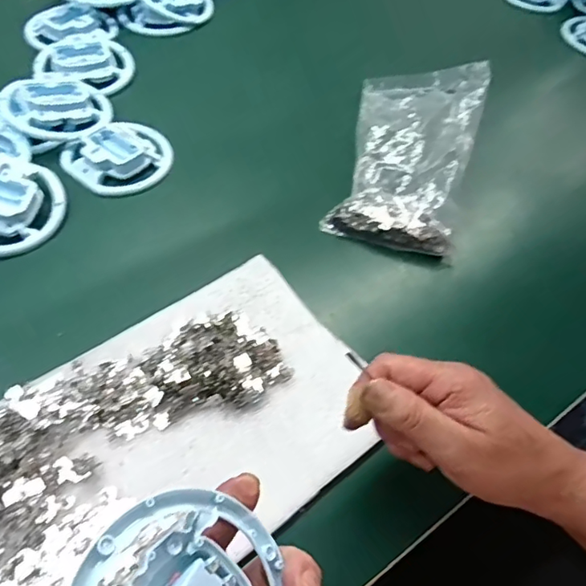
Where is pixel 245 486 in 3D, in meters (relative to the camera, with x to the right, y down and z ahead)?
(-0.022, 0.090, 0.240)

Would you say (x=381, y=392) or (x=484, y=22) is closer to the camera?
(x=381, y=392)

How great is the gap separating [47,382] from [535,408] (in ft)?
2.346

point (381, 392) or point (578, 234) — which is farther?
point (578, 234)

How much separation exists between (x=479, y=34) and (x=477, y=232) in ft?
1.408

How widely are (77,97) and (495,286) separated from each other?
1.956 feet

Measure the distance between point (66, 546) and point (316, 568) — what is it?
173mm

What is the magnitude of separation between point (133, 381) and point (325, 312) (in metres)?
0.170

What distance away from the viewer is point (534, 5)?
2.751 feet

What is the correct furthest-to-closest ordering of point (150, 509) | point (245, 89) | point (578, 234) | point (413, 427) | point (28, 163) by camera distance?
point (578, 234) > point (245, 89) > point (28, 163) > point (413, 427) > point (150, 509)

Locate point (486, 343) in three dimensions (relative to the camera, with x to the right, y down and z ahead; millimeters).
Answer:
(293, 80, 816)

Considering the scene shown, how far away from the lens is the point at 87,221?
50.6cm

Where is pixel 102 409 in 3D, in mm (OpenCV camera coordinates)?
(-134, 83, 368)

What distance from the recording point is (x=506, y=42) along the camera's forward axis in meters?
1.137

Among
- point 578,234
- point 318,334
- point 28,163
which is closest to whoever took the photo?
point 318,334

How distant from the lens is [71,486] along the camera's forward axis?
337 millimetres

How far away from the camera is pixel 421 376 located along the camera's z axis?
0.311m

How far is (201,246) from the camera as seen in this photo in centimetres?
53.3

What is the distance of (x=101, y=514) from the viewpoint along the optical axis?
328mm

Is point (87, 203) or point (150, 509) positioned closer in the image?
point (150, 509)

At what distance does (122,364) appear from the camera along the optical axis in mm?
394

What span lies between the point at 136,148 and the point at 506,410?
0.423 meters

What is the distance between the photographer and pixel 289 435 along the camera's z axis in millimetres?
376
